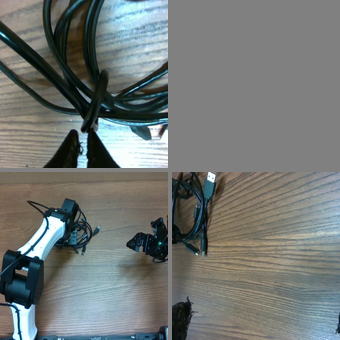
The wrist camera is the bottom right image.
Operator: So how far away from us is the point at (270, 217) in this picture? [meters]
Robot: About 0.212 m
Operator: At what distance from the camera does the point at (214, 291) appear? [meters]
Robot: About 0.317 m
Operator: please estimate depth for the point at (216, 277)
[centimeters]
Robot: About 30.5 cm
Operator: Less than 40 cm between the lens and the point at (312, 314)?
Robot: Yes
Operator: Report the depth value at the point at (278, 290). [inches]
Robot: About 8.8 in
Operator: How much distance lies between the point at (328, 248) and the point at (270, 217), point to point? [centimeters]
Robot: About 8.8 cm
